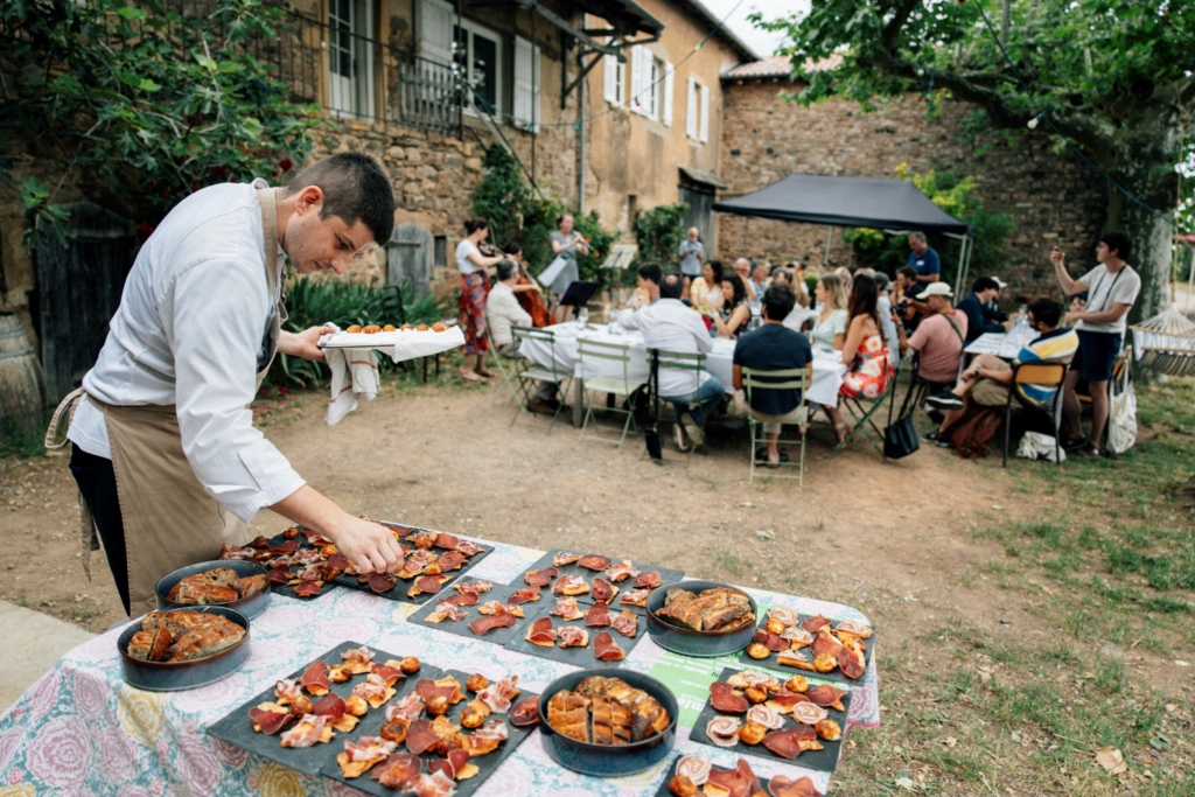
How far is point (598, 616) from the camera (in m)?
1.789
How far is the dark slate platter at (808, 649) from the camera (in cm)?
163.5
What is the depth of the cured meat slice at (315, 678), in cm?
152.1
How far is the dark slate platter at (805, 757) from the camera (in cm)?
136.9
